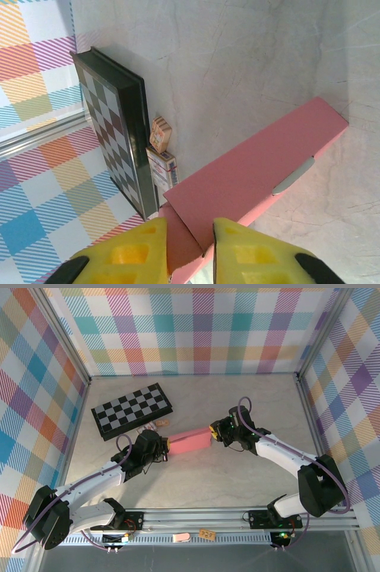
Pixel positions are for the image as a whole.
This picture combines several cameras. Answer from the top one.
How far must the arm move sideways so the gripper is aligned with the board near (115, 130)?
1) 13 cm to the left 2) 13 cm to the right
-> 1)
Tell me whether the jaws would still fall short of the board near (115, 130) once pushed 77 cm along their axis.
1) No 2) Yes
-> 1)
